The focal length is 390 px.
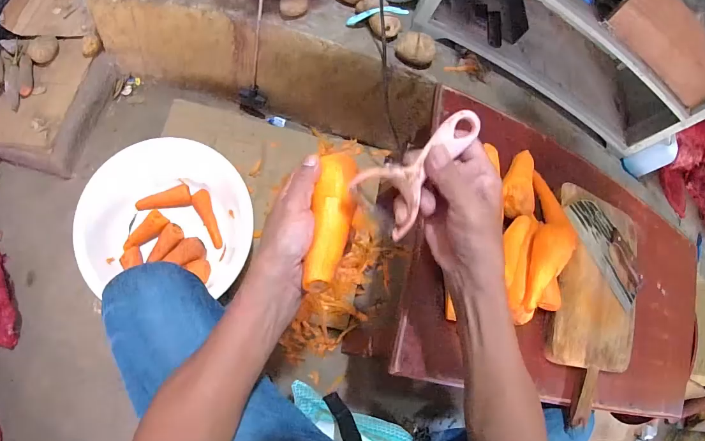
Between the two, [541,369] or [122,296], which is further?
[541,369]

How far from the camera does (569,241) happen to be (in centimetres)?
49.5

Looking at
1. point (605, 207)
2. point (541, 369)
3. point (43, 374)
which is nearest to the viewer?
point (541, 369)

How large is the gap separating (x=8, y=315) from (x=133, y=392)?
58.9 cm

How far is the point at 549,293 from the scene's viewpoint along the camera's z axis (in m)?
0.524

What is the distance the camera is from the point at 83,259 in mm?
626

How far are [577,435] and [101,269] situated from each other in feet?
3.110

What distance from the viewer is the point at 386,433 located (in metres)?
0.541

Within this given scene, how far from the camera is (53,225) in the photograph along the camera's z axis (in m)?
0.766

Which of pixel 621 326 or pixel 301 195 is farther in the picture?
pixel 621 326

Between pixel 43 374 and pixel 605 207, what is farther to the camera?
pixel 43 374

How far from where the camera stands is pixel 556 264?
48.0 cm

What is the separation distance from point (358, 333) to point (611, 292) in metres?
0.568

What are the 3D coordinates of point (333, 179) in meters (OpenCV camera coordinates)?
(-0.018, -0.040, 0.384)

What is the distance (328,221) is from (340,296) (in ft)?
1.720

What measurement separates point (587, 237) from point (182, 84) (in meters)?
0.967

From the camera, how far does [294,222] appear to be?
13.89 inches

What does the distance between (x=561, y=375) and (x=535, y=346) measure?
71 millimetres

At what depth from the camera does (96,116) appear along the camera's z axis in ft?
2.698

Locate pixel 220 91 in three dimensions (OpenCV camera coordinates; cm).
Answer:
(-32.1, -34.0, 92.2)

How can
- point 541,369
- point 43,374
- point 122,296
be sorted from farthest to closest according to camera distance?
point 43,374 > point 541,369 > point 122,296

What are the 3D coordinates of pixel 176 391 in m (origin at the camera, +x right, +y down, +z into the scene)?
(-0.155, 0.149, 0.297)

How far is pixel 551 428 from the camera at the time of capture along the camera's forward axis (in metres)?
0.522
